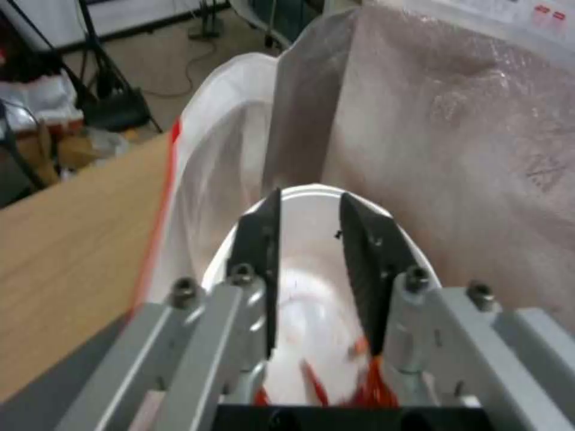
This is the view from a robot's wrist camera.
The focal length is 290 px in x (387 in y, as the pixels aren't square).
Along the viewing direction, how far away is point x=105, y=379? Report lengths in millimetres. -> 61
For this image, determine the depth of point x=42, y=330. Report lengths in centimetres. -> 38.0
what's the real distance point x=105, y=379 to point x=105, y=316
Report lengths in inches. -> 16.0
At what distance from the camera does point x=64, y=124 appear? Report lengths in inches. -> 56.6
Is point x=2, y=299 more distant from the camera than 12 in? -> Yes
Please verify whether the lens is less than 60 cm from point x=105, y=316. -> Yes
